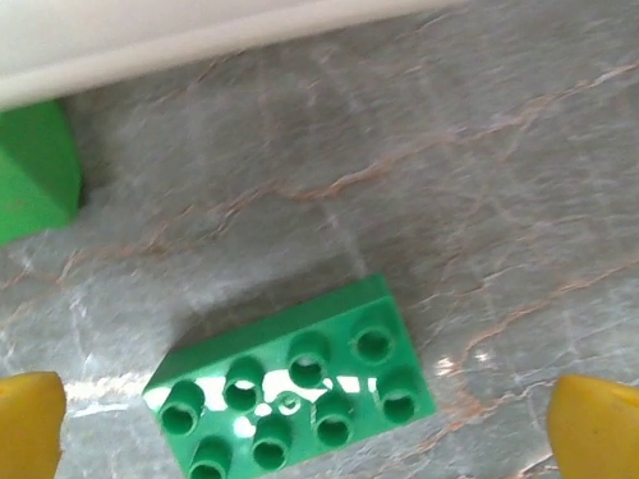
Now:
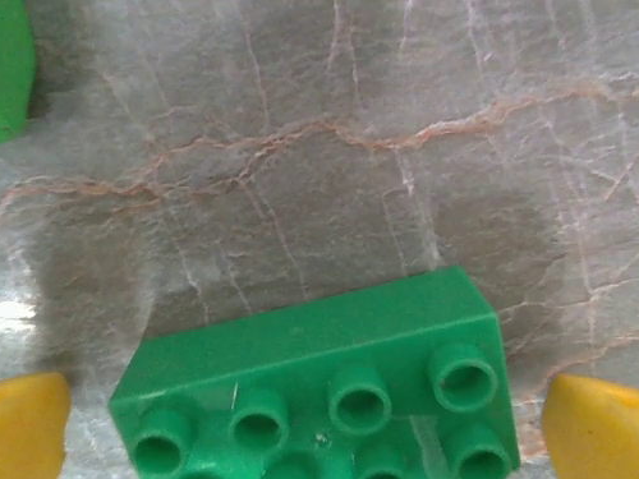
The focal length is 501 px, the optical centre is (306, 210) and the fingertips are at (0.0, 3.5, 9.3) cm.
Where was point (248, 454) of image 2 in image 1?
[238, 414]
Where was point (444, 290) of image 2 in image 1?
[361, 288]
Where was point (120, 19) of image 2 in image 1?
[131, 139]
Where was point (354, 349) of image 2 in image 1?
[298, 332]
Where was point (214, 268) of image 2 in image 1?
[209, 296]
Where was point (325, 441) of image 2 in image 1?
[292, 405]
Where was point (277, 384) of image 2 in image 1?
[251, 364]
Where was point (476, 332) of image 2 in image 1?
[378, 310]
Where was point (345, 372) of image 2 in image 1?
[293, 349]
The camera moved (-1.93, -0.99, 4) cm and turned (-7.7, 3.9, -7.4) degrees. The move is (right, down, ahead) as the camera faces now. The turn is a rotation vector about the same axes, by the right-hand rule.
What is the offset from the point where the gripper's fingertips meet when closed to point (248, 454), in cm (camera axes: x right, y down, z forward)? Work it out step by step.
Match in image 1: (238, 414)
Lens distortion: small
Corrected for the turn = (238, 414) rotated by (7.7, -3.9, 7.4) degrees = (186, 329)
Parallax in y = 329 - 454 = -125 px
Pixels from centre = 329 - 210 = 119 px
Depth = (focal length * move down - pixels from centre * move ahead) / parallax = (501 * (-0.99) - 119 * 4) / (-125) = (-495.99 - 476) / (-125) = -971.99 / (-125) = 7.8 cm
Right of the camera = (x - centre x) * depth / focal length = (248 - 306) * 7.8 / 501 = -0.9 cm
Down from the camera = (y - centre y) * depth / focal length = (454 - 210) * 7.8 / 501 = 3.8 cm
From the fingertips = (right, down, depth) - fingertips = (-0.9, 3.8, 7.8) - (0.0, 3.5, 9.3) = (-0.9, 0.3, -1.5) cm
Between the fingers? yes
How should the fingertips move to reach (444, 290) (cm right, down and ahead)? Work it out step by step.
Match in image 1: (361, 288)
Lens distortion: small
Corrected for the turn = (361, 288) rotated by (7.7, -3.9, 7.4) degrees = (320, 224)
Parallax in x = 320 - 444 = -124 px
Pixels from centre = 320 - 306 = 14 px
Depth = (focal length * move right - pixels from centre * move ahead) / parallax = (501 * (-1.93) - 14 * 4) / (-124) = (-966.93 - 56) / (-124) = -1022.93 / (-124) = 8.2 cm
Right of the camera = (x - centre x) * depth / focal length = (444 - 306) * 8.2 / 501 = 2.3 cm
Down from the camera = (y - centre y) * depth / focal length = (290 - 210) * 8.2 / 501 = 1.3 cm
From the fingertips = (right, down, depth) - fingertips = (2.3, 1.3, 8.2) - (0.0, 3.5, 9.3) = (2.3, -2.2, -1.1) cm
Between the fingers? no
